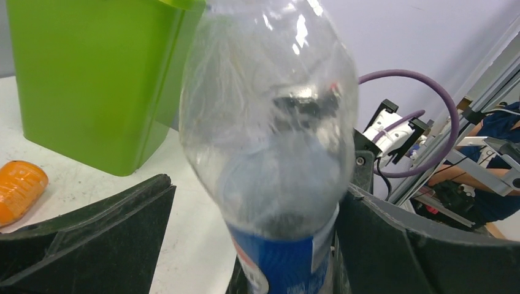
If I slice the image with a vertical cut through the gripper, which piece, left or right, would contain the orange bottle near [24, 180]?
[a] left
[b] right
a
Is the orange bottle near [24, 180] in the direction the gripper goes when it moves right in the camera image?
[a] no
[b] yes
a
